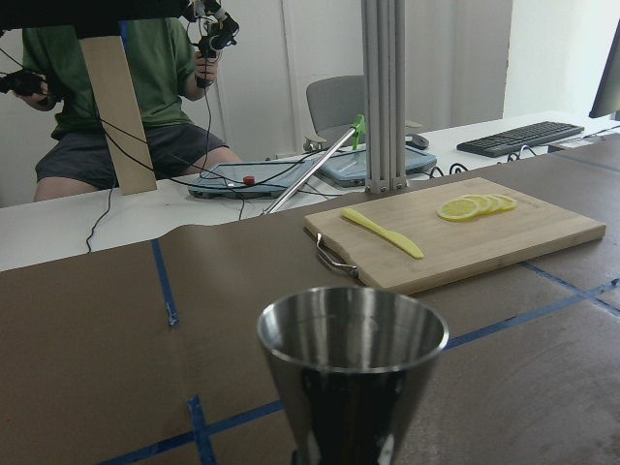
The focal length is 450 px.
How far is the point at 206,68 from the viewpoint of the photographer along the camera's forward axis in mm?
1377

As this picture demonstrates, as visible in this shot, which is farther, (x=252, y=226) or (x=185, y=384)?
(x=252, y=226)

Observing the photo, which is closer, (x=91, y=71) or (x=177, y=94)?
(x=91, y=71)

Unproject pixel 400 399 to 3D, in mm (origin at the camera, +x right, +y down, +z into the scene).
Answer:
(34, 62, 170)

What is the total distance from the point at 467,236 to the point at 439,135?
3.615 ft

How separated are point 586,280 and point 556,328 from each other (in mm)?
108

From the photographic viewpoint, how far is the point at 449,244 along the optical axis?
21.87 inches

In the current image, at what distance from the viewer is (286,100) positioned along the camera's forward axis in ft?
8.677

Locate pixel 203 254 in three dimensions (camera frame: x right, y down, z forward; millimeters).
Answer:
(-146, 26, 617)

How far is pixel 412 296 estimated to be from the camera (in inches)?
19.00

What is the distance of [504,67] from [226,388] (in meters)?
2.494

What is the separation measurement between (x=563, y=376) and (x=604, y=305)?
12.8 centimetres

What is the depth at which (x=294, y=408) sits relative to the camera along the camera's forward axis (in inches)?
6.99

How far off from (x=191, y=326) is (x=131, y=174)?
0.846 m

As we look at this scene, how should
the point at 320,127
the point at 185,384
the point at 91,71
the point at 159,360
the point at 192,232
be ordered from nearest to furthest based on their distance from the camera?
the point at 185,384 → the point at 159,360 → the point at 192,232 → the point at 91,71 → the point at 320,127

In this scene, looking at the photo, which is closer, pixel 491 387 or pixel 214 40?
pixel 491 387

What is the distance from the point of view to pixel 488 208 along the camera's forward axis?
62.7 centimetres

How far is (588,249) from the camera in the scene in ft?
1.818

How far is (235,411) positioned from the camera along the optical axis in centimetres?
35.8

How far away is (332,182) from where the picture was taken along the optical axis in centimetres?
116.6

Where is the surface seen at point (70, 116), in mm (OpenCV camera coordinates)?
(-807, -398, 1510)

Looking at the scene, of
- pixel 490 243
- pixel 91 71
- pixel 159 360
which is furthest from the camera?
pixel 91 71

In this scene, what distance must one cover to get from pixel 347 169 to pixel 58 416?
0.933 m
